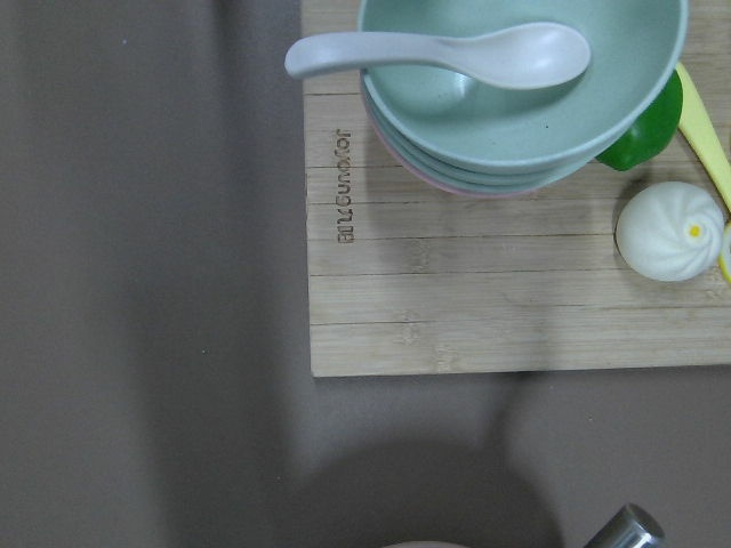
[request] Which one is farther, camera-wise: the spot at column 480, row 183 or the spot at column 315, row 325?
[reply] The spot at column 315, row 325
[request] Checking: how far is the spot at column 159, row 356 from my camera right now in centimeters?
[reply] Roughly 33.9 cm
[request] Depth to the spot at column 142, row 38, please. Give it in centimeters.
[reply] Roughly 33.3 cm
